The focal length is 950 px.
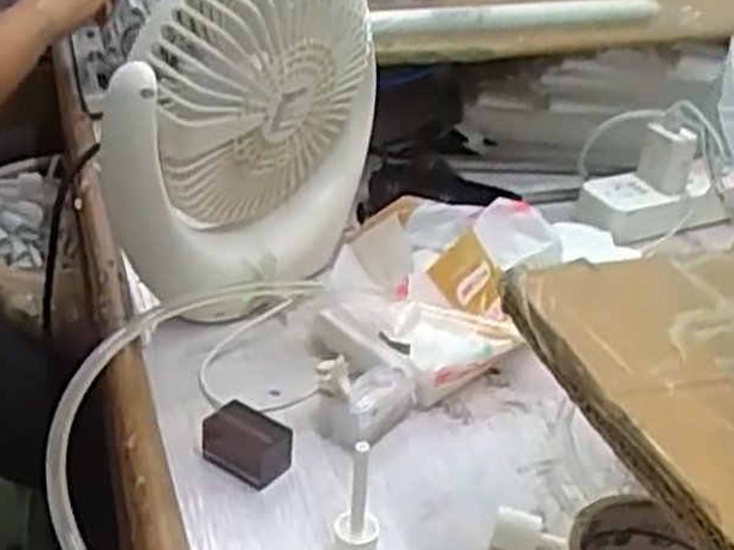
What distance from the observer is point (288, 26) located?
21.34 inches

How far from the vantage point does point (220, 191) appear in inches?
22.07

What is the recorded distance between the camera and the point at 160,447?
1.519 ft

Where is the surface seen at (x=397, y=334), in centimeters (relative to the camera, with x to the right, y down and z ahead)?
(1.6, 3.1, 50.0)

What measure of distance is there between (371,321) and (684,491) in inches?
10.89

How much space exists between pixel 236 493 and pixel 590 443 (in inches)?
7.26

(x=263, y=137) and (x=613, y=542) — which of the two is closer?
(x=613, y=542)

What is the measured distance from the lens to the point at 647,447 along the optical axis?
27.6 centimetres

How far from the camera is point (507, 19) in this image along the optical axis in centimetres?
71.1

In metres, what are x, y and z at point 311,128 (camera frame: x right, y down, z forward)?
(-0.034, -0.089, 0.579)

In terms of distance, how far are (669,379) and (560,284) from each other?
2.45 inches

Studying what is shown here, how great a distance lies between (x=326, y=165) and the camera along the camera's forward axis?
62.4 cm

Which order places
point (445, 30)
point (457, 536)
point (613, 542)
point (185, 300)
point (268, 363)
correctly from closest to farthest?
1. point (613, 542)
2. point (457, 536)
3. point (185, 300)
4. point (268, 363)
5. point (445, 30)

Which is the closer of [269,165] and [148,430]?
[148,430]

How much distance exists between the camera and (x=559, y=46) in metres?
0.751

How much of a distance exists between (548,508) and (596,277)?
15.5 centimetres

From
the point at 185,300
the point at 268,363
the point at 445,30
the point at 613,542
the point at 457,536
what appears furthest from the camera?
the point at 445,30

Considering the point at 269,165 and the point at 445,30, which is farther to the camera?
the point at 445,30

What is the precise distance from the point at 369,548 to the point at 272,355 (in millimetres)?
158

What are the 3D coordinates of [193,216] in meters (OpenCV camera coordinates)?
(-0.104, -0.036, 0.574)

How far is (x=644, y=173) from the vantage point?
716 mm

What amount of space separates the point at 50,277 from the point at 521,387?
58.2cm

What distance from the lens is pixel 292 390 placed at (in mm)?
519
